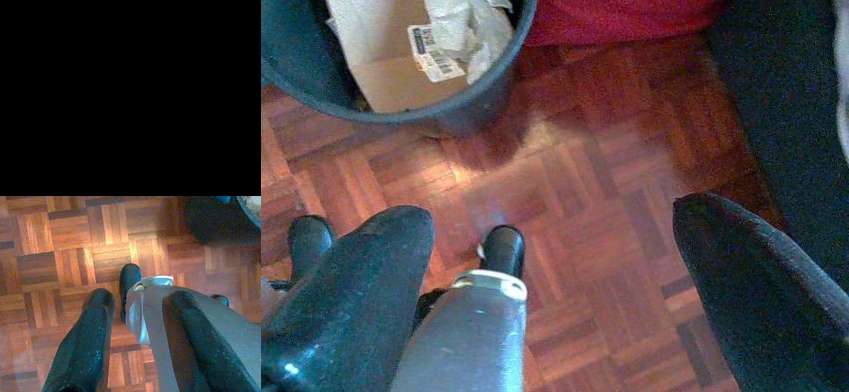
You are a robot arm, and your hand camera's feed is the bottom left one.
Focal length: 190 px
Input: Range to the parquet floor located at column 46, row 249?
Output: 60.4 cm
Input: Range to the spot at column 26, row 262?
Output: 60.3 cm
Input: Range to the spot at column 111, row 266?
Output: 62.9 cm
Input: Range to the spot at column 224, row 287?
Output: 67.1 cm
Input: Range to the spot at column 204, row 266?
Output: 65.3 cm
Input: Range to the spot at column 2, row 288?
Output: 61.0 cm
